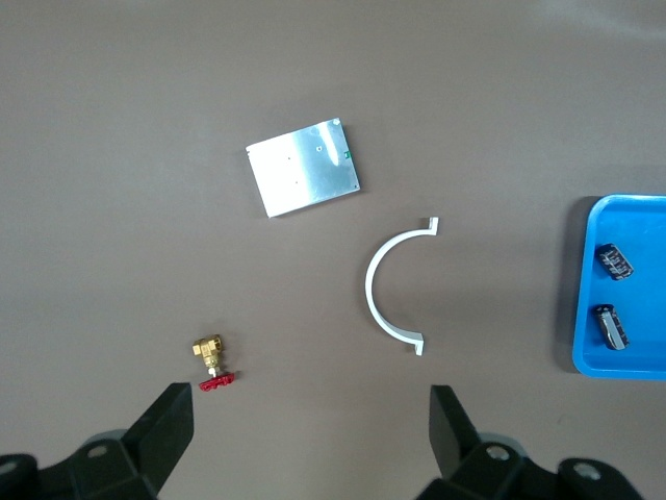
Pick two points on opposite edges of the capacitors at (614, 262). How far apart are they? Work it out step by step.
Actual size ~ 5.5 cm
Edge pixels: (601, 246), (627, 278)
Size in the image = sqrt((627 - 601)**2 + (278 - 246)**2) = 41 px
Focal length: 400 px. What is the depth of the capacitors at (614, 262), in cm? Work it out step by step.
Depth = focal length * actual size / size in the image = 400 * 5.5 / 41 = 53.7 cm
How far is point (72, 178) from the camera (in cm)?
58.3
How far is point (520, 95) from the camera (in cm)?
56.2
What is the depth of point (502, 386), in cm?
61.4
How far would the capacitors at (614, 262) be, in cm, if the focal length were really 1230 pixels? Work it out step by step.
Depth = focal length * actual size / size in the image = 1230 * 5.5 / 41 = 165.0 cm
